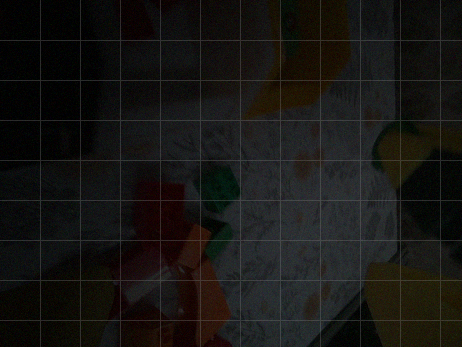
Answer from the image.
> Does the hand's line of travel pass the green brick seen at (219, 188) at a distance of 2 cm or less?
nope
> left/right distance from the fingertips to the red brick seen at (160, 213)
5.6 cm to the left
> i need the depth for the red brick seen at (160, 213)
20.8 cm
